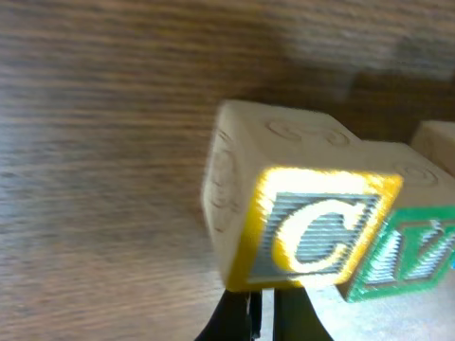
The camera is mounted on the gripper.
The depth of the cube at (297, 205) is 5.4 cm.
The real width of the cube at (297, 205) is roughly 4.2 cm.
